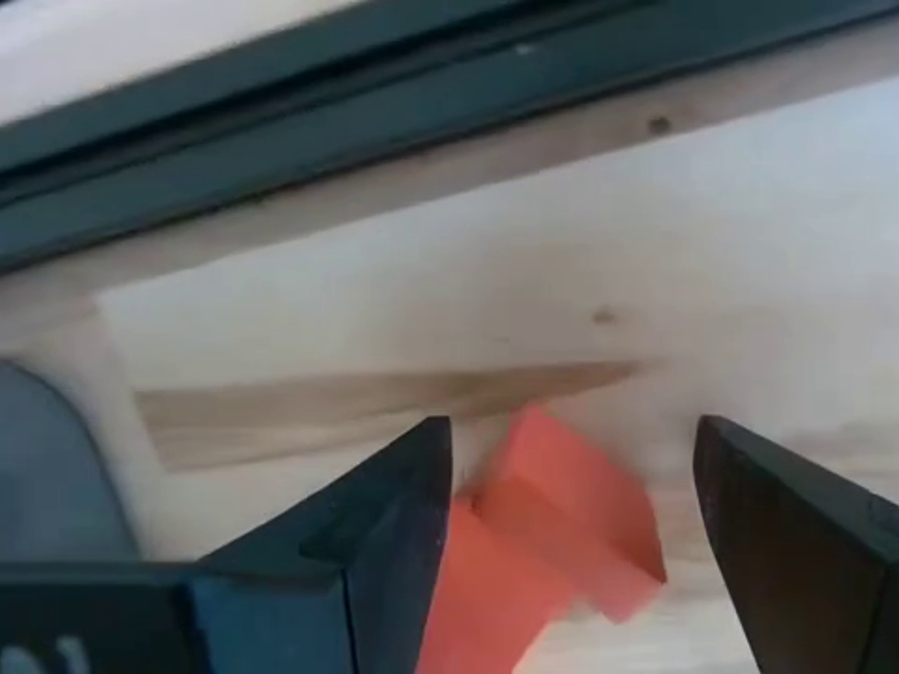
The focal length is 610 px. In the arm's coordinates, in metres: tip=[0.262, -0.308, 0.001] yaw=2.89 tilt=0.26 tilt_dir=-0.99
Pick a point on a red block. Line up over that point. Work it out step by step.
Red block: pixel (536, 536)
Where the gripper would land: (578, 444)
Offset right in the image: about -0.005 m
Offset up in the image: about -0.012 m
Image right, in the arm's axes = (cos(yaw), sin(yaw)) = (cos(2.89), sin(2.89)) = (-0.969, 0.249)
Image up, in the arm's axes = (-sin(yaw), cos(yaw)) = (-0.249, -0.969)
Move = offset right * image right + offset up * image up = -0.005 * (-0.969, 0.249) + (-0.012) * (-0.249, -0.969) = (0.008, 0.010) m
Target = tip + move = (0.262, -0.308) + (0.008, 0.010) = (0.270, -0.298) m
Length of the move = sqrt(0.008^2 + 0.010^2) = 0.013 m
Already lined up (within 0.02 m)? 0.013 < 0.02, so yes
